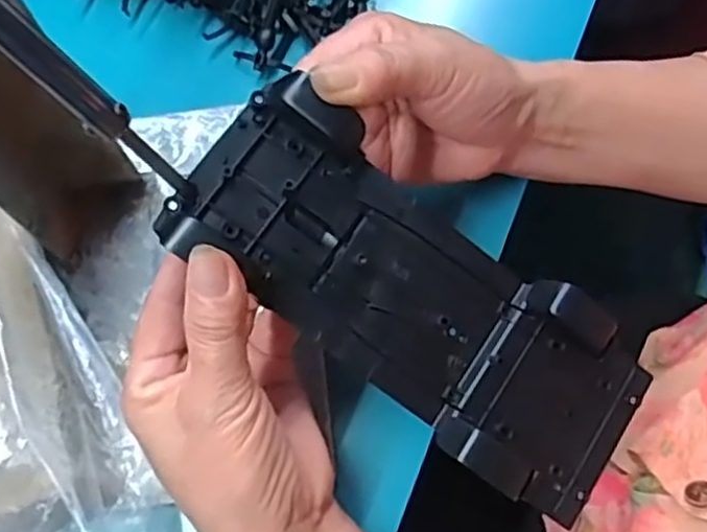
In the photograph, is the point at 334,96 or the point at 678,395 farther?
the point at 678,395

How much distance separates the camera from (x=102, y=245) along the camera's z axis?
362 mm

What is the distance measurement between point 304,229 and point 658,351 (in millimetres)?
273

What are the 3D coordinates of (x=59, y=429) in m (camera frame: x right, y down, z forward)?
(-0.121, 0.067, 0.301)

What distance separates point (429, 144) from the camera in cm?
32.7

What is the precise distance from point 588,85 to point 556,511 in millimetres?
187

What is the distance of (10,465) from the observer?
0.29 metres

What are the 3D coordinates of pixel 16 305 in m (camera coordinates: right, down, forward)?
(-0.145, 0.017, 0.317)

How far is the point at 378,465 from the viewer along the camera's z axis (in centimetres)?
32.6

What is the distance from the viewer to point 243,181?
274mm

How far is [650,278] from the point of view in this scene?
104.6 centimetres

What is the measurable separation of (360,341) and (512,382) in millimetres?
62

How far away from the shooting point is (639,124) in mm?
336

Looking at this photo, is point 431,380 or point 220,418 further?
point 431,380

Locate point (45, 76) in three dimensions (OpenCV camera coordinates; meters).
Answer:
(-0.092, -0.056, 0.219)

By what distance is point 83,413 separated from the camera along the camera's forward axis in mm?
312

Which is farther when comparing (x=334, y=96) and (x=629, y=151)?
(x=629, y=151)

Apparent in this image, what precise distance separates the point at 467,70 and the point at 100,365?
19.7cm

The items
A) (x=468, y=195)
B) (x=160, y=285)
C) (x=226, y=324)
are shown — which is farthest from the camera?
(x=468, y=195)

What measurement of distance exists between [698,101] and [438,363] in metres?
0.18

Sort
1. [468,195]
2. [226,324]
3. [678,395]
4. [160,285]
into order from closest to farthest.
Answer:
[226,324] < [160,285] < [468,195] < [678,395]

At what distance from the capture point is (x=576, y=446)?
0.29m

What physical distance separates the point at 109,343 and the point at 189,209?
0.11 meters
